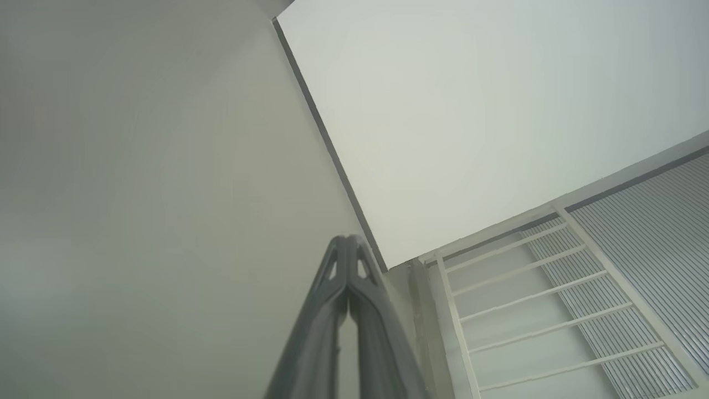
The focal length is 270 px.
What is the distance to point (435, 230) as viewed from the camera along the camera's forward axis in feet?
3.938

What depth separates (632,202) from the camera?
1231mm

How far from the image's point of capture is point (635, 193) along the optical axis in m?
1.249

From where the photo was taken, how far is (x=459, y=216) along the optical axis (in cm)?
115.3

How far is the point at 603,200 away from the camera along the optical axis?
1318 mm

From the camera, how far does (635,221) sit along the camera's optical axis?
1.179m

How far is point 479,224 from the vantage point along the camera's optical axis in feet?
3.675

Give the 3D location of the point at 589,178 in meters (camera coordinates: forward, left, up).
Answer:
(0.945, -0.842, 0.046)

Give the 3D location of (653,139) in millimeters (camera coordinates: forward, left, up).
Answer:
(867, -1020, 177)

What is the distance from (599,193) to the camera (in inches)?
52.99

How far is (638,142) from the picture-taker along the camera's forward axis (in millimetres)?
886
